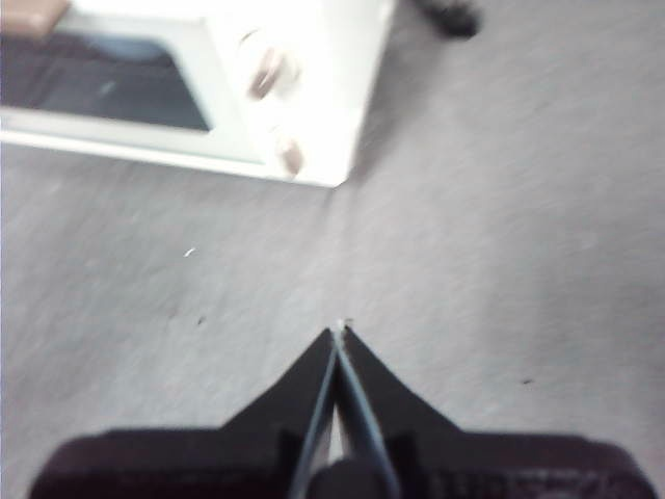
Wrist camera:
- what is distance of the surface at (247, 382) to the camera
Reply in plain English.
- Somewhere near 348mm.
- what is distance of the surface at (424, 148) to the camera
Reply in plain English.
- Somewhere near 424mm.
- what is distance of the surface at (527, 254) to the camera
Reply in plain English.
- Somewhere near 370mm.
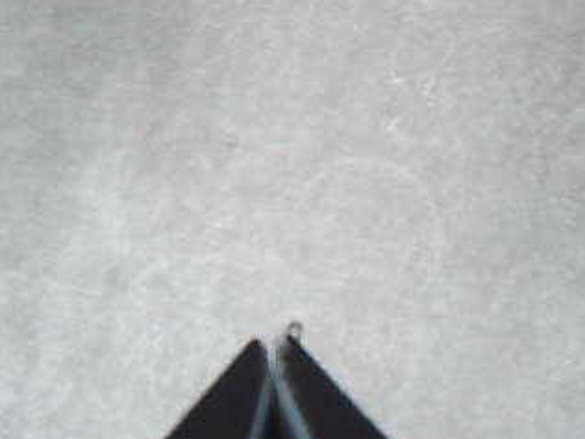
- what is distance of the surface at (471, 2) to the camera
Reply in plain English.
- Somewhere near 274mm.
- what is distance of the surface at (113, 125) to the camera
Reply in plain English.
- Somewhere near 300mm.
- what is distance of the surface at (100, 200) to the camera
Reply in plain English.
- Somewhere near 300mm.
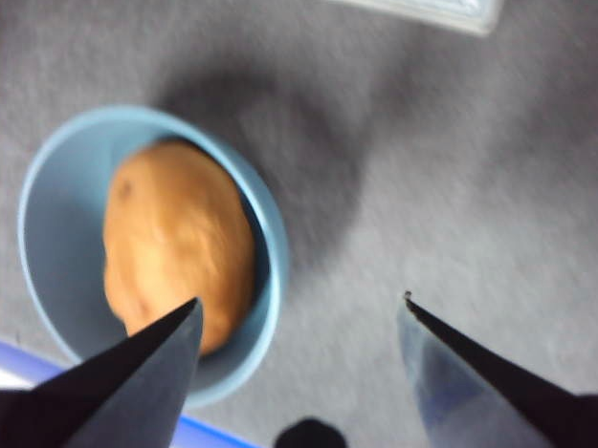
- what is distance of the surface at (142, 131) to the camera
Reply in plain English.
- Somewhere near 181mm.
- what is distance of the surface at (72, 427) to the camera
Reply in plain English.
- Somewhere near 68mm.
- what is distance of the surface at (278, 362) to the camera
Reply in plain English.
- Somewhere near 232mm.
